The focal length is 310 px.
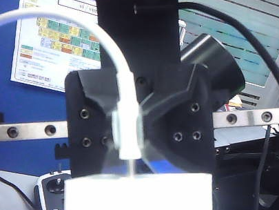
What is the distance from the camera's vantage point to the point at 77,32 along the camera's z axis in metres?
0.655

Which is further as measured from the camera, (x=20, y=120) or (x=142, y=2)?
(x=20, y=120)

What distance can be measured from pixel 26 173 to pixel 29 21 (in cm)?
36.3

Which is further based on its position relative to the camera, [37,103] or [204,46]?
[37,103]

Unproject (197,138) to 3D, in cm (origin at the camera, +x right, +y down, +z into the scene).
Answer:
(3.2, 1.8, 16.8)

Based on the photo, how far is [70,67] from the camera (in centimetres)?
68.5

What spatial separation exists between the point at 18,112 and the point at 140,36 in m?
0.604

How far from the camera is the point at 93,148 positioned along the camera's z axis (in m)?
0.170

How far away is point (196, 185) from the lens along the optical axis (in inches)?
3.28

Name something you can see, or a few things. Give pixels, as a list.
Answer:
- Type-C charging cable (22, 13)

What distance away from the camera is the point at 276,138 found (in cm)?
33.7

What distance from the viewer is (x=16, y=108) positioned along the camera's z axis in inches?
28.46

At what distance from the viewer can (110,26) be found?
0.614 feet

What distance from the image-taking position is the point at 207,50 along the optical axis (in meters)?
0.251

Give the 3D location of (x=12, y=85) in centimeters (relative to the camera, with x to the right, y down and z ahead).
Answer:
(-26.8, -4.0, 70.1)

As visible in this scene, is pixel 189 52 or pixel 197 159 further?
pixel 189 52

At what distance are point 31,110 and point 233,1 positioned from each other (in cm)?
138.4

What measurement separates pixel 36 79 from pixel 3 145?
0.620 feet
